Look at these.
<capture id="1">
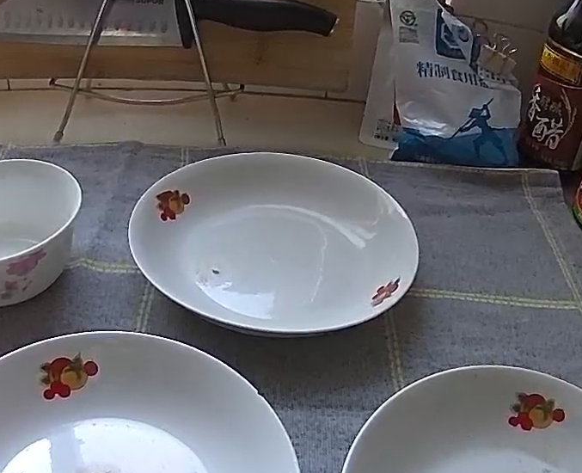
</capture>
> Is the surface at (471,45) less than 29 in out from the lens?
Yes
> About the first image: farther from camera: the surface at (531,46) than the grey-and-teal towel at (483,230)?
Yes
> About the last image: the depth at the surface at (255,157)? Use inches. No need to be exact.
Around 18 in
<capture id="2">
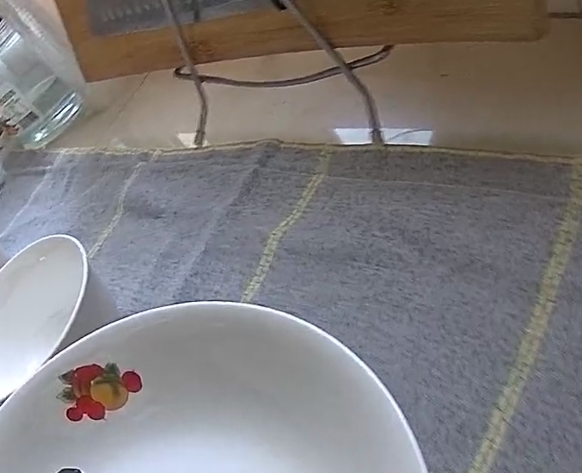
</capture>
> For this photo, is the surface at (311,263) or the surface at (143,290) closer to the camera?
The surface at (311,263)
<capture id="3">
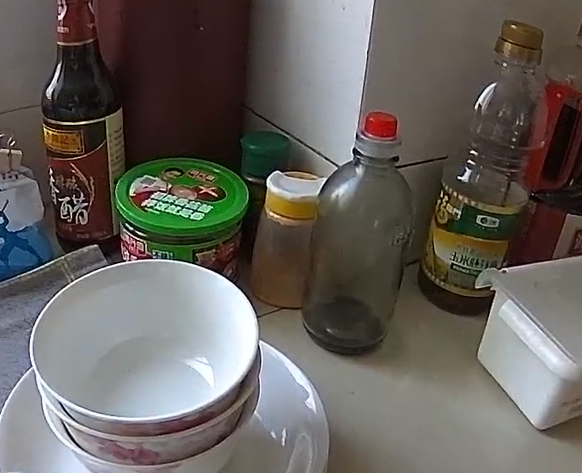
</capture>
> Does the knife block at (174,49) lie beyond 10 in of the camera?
Yes
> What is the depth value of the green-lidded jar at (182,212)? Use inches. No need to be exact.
Around 19 in
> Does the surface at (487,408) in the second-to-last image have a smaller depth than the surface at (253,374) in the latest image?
Yes
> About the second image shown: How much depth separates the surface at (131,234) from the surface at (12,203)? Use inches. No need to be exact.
Around 5 in
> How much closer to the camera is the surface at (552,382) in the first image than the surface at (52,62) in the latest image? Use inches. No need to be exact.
9 in
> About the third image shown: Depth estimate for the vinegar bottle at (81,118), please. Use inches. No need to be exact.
Around 19 in
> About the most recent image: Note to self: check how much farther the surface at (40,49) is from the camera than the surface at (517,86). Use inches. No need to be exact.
Around 4 in
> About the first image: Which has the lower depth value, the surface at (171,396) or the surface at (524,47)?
The surface at (171,396)
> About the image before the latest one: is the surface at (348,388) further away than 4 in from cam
Yes
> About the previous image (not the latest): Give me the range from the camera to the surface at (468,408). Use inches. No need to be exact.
Around 9 in
